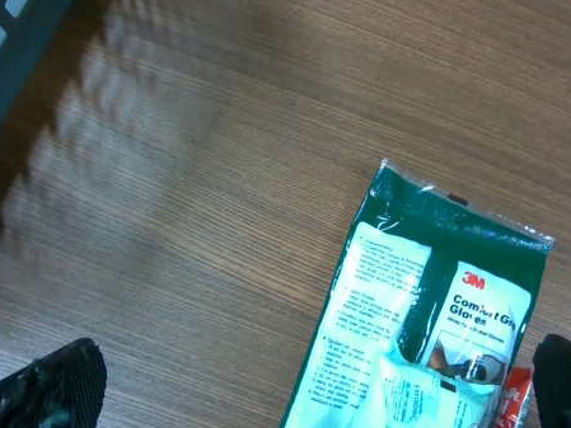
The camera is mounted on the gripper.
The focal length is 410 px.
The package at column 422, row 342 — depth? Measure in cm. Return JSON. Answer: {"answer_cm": 25.7}
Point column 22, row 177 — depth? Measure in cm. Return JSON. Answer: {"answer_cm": 28.9}
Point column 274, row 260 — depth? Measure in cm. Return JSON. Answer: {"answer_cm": 27.9}
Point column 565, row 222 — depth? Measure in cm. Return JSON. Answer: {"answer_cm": 28.3}
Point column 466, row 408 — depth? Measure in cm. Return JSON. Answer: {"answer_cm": 22.2}
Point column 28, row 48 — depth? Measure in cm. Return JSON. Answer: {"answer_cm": 29.3}
